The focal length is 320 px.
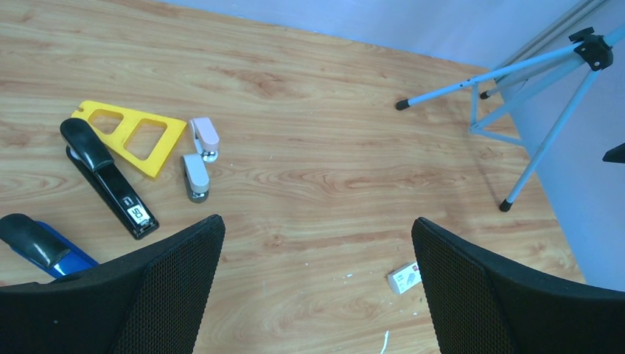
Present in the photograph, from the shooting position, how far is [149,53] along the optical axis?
497 mm

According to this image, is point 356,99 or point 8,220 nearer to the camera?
point 8,220

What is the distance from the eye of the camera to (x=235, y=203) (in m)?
0.458

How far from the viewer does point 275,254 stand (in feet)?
1.479

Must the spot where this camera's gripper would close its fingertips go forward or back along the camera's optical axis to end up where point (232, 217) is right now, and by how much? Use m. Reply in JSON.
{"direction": "forward", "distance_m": 0.298}

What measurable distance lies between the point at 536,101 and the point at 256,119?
74.9 cm

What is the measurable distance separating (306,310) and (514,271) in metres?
0.394

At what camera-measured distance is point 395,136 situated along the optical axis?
64.0 centimetres

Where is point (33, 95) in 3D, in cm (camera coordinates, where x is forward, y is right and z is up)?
(40.7, -36.9, 11.0)

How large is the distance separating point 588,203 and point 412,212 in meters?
0.475

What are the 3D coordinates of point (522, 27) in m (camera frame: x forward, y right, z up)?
(0.767, 0.500, 0.372)

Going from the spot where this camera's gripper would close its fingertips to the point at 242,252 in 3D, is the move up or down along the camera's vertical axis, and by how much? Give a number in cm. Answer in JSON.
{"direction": "down", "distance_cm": 8.0}

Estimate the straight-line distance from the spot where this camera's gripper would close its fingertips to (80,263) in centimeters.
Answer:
30.7

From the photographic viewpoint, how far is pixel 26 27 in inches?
17.23

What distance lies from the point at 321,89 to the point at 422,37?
0.316 meters

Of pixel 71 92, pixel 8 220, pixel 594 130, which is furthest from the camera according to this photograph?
pixel 594 130

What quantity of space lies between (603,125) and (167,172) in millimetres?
887

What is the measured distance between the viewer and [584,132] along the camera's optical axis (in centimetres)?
72.9

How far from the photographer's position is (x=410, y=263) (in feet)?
1.747

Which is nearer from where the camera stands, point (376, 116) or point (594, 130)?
point (376, 116)

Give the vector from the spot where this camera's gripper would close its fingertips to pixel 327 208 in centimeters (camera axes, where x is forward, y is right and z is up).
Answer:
(36.5, 1.6, -2.7)

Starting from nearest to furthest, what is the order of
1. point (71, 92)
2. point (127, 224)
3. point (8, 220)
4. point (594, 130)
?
point (8, 220)
point (127, 224)
point (71, 92)
point (594, 130)

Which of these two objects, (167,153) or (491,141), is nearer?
(167,153)

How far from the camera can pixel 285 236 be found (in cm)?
46.7

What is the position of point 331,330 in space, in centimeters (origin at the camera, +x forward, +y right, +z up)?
(43.9, 1.8, -20.8)

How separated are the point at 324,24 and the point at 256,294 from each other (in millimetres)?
538

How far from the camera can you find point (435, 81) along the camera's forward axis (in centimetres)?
77.1
